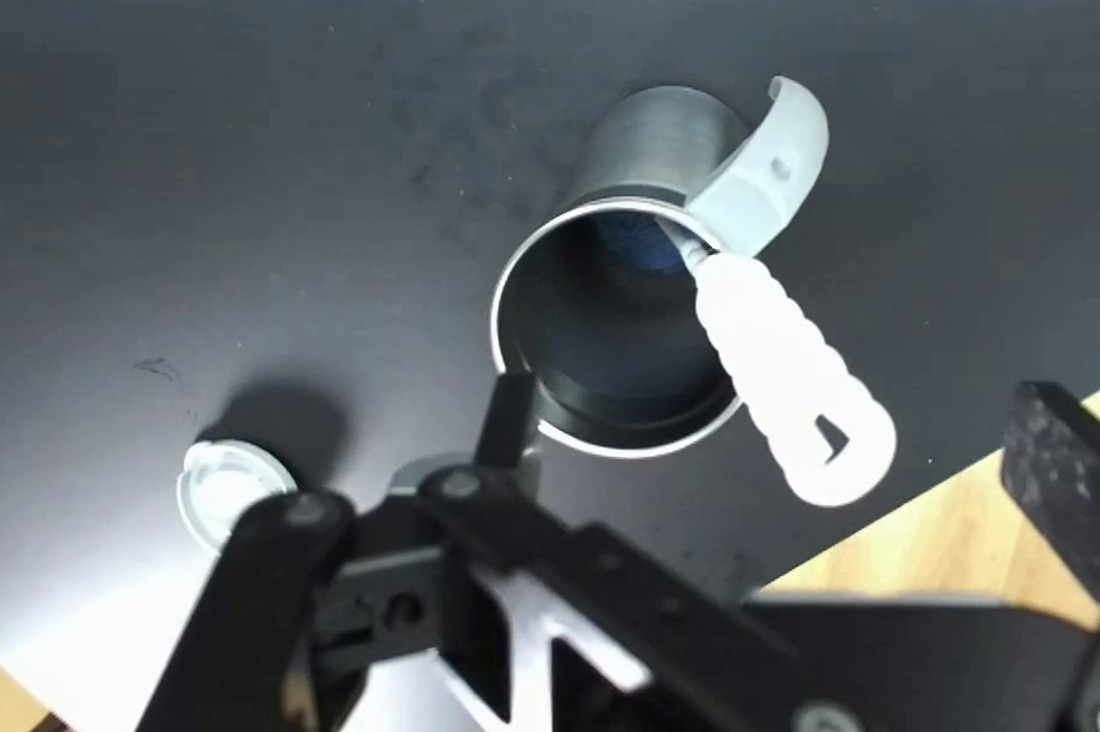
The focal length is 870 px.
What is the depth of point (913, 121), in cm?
45.3
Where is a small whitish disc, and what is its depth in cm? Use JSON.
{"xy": [229, 489], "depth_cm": 57.2}
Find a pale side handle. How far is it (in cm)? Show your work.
Position in the image: (761, 183)
Endpoints: (735, 150), (805, 200)
Size in pixels = √((805 - 735)² + (200 - 150)²) = 86 px
True size ≈ 2.7 cm
Depth = focal length × true size / size in pixels = 870 × 2.7 / 86 = 27.3 cm
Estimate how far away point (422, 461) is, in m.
0.56
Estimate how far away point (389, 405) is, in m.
0.55
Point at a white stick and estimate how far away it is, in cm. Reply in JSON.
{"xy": [799, 384], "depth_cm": 17.1}
